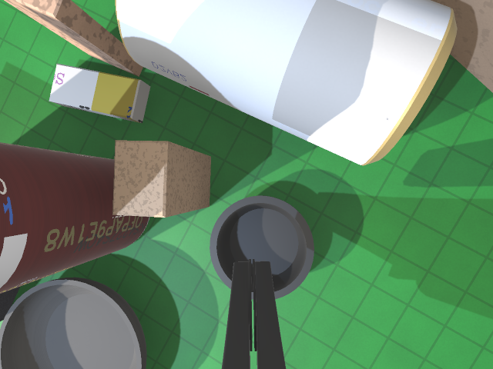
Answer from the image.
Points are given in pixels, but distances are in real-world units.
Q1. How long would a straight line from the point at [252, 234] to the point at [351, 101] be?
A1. 9.0 cm

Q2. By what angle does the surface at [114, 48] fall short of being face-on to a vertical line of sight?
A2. 90 degrees

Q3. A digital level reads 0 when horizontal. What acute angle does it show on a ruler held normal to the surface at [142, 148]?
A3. 90 degrees

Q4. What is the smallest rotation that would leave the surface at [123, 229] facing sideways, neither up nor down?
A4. 0 degrees

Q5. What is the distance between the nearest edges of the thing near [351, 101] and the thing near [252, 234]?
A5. 3.1 cm

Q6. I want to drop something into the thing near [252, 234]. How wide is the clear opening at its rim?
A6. 4.4 cm

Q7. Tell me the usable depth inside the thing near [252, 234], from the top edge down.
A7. 1.5 cm

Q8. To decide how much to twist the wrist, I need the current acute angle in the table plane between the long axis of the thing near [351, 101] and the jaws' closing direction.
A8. 27 degrees

